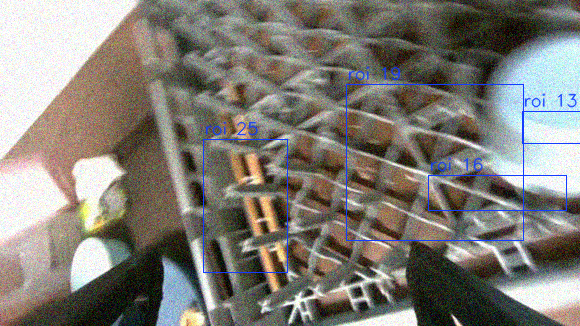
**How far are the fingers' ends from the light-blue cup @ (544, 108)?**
14.4 cm.

